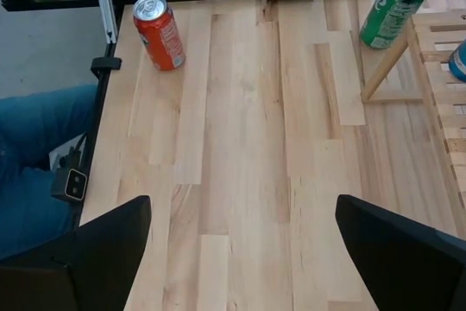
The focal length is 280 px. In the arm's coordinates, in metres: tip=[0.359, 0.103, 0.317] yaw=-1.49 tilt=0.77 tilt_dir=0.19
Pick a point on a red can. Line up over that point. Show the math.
Red can: pixel (154, 18)
Spot straight below the gripper: (250, 257)
Offset right in the image ≈ -0.132 m
Offset up in the image ≈ 0.342 m
Image right, in the arm's axes = (cos(yaw), sin(yaw)) = (cos(-1.49), sin(-1.49)) = (0.081, -0.997)
Image up, in the arm's axes = (-sin(yaw), cos(yaw)) = (0.997, 0.081)
Move = offset right × image right + offset up × image up = -0.132 × (0.081, -0.997) + 0.342 × (0.997, 0.081) = (0.330, 0.159) m
Goal = tip + move = (0.359, 0.103) + (0.330, 0.159) = (0.689, 0.262) m
Distance to move = √(0.330² + 0.159²) = 0.366 m
Already lined up (within 0.02 m)? 0.366 ≥ 0.02, so no
